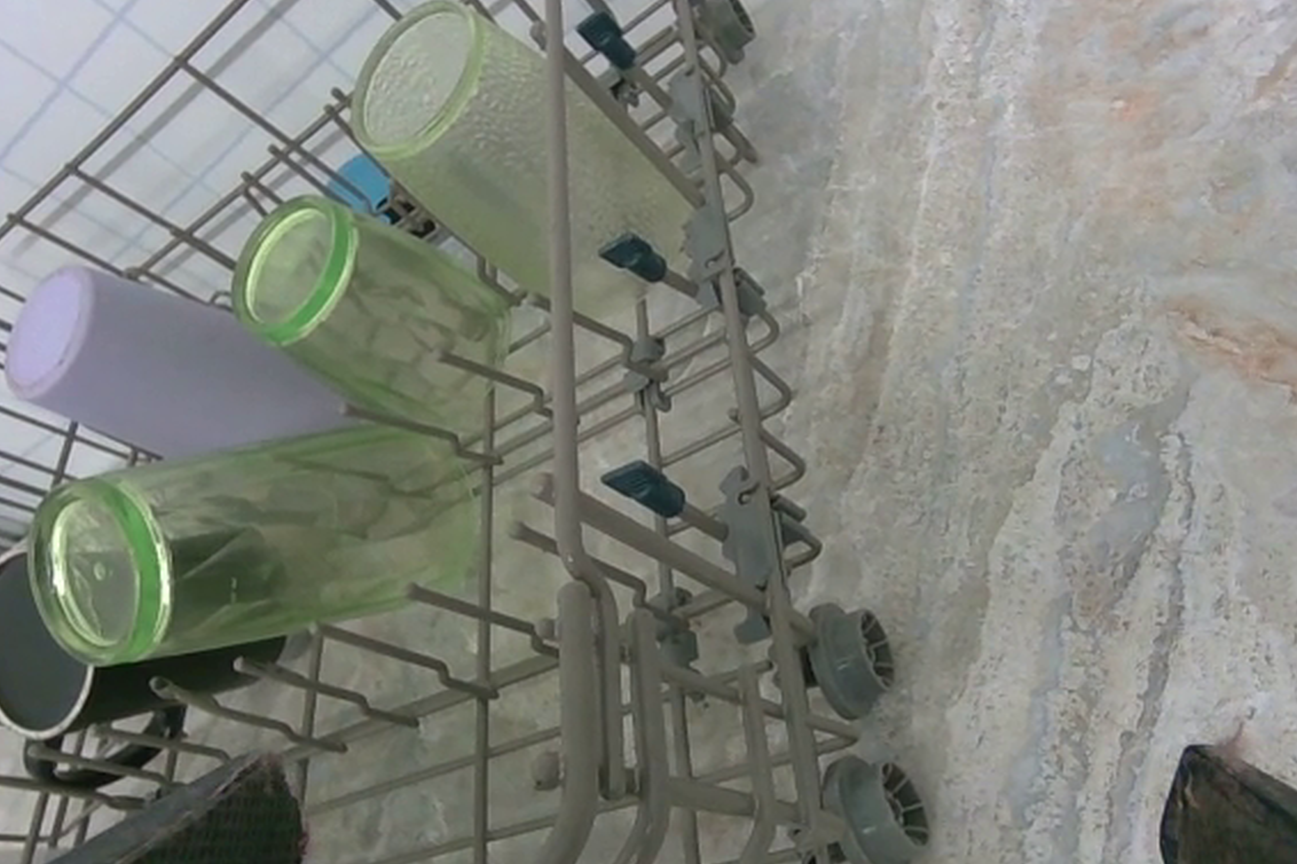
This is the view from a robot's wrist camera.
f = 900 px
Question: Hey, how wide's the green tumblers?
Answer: 0.068 m

